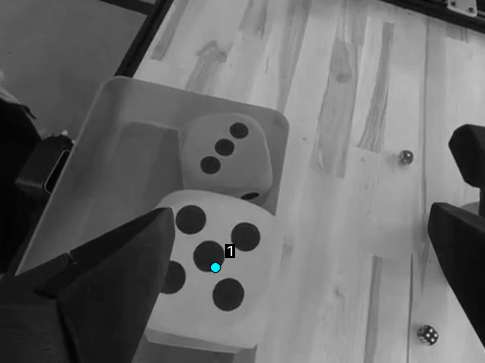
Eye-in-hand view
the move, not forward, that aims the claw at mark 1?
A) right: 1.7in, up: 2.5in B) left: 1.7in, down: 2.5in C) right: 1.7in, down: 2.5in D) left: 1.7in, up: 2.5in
B) left: 1.7in, down: 2.5in
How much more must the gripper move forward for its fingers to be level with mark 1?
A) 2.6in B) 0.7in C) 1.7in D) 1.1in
A) 2.6in
